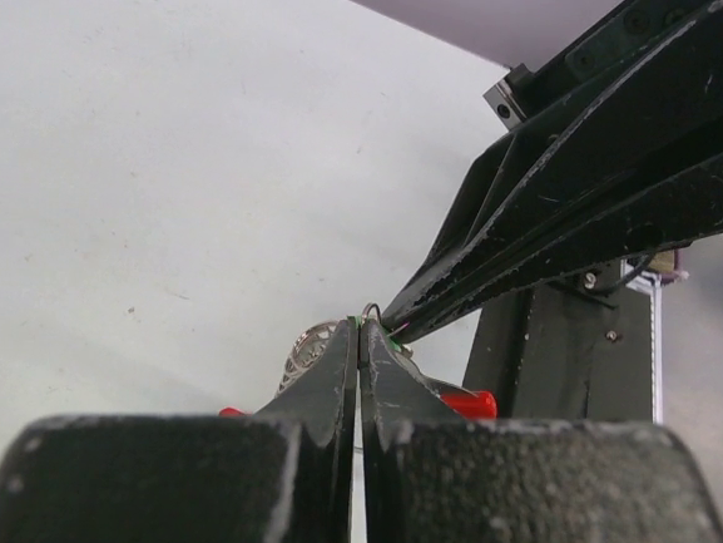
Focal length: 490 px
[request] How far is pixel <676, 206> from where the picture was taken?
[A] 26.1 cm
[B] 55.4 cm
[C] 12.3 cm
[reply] [C] 12.3 cm
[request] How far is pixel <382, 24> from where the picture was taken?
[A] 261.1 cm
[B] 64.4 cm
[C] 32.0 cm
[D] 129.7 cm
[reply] [B] 64.4 cm
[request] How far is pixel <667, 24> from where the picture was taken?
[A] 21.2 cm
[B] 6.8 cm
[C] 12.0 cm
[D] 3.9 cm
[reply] [C] 12.0 cm
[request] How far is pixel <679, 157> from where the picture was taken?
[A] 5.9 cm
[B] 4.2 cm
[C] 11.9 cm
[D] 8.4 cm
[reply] [C] 11.9 cm
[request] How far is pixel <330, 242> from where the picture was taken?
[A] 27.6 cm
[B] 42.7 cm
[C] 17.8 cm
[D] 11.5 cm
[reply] [B] 42.7 cm
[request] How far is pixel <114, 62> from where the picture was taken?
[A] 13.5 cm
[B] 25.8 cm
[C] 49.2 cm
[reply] [C] 49.2 cm
